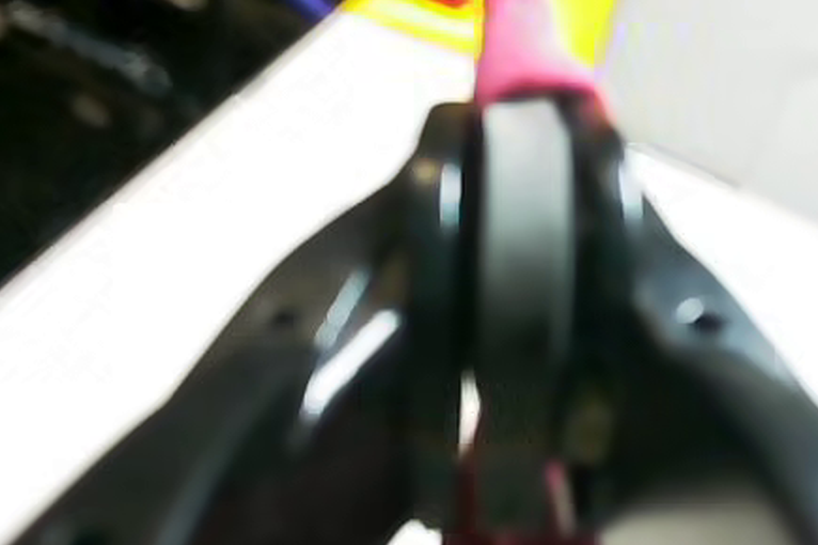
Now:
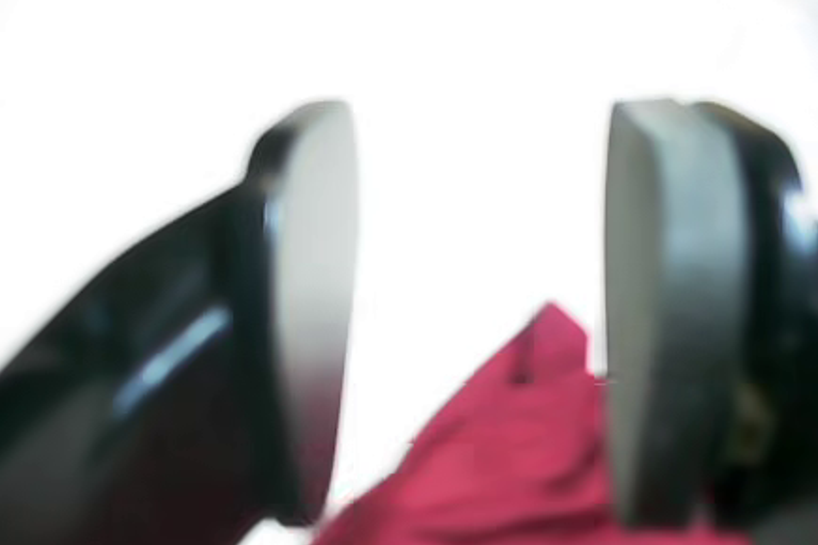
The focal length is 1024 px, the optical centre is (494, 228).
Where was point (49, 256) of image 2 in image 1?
hidden
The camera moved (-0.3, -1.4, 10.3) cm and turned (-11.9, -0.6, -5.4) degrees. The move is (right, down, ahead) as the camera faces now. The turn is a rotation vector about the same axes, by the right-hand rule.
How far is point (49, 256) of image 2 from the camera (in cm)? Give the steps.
Match in image 1: hidden, so can't triangulate
Depth by eye ~ 31.0 cm
